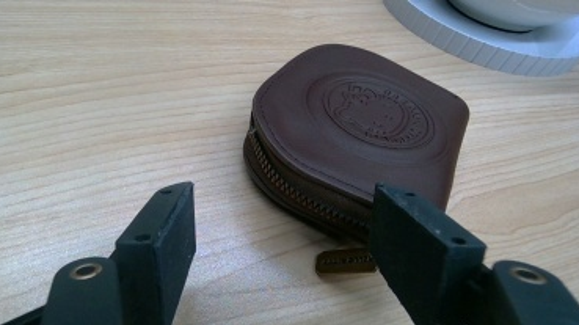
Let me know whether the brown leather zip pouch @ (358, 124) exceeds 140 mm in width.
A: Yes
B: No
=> B
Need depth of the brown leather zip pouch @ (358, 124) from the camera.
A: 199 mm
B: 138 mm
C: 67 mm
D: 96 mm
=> B
